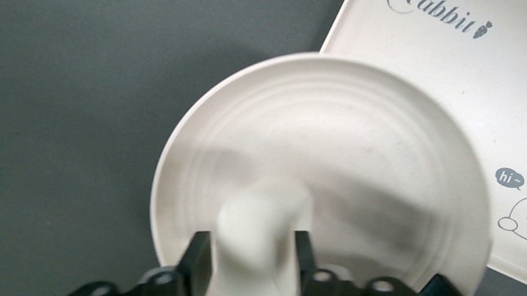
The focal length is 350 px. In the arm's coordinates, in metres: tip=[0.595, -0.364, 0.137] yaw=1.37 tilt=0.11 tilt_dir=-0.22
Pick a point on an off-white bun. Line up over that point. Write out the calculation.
Off-white bun: at (258, 220)
Spot straight below the gripper: (254, 247)
Offset right in the image ≈ 0.001 m
Offset up in the image ≈ 0.008 m
Image right, in the arm's axes = (cos(yaw), sin(yaw)) = (cos(1.37), sin(1.37)) = (0.199, 0.980)
Image up, in the arm's axes = (-sin(yaw), cos(yaw)) = (-0.980, 0.199)
Move = offset right × image right + offset up × image up = 0.001 × (0.199, 0.980) + 0.008 × (-0.980, 0.199) = (-0.008, 0.003) m
New position = tip + move = (0.595, -0.364) + (-0.008, 0.003) = (0.587, -0.361) m
Length of the move = √((-0.008)² + 0.003²) = 0.009 m
Lined up to begin with (within 0.02 m)? 0.009 < 0.02, so yes
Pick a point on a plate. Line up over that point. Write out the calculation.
Plate: at (361, 148)
Spot straight below the gripper: (254, 247)
Offset right in the image ≈ 0.065 m
Offset up in the image ≈ 0.040 m
Image right, in the arm's axes = (cos(yaw), sin(yaw)) = (cos(1.37), sin(1.37)) = (0.199, 0.980)
Image up, in the arm's axes = (-sin(yaw), cos(yaw)) = (-0.980, 0.199)
Move = offset right × image right + offset up × image up = 0.065 × (0.199, 0.980) + 0.040 × (-0.980, 0.199) = (-0.026, 0.072) m
New position = tip + move = (0.595, -0.364) + (-0.026, 0.072) = (0.569, -0.292) m
Length of the move = √((-0.026)² + 0.072²) = 0.077 m
Lined up to begin with (within 0.02 m)? 0.077 ≥ 0.02, so no
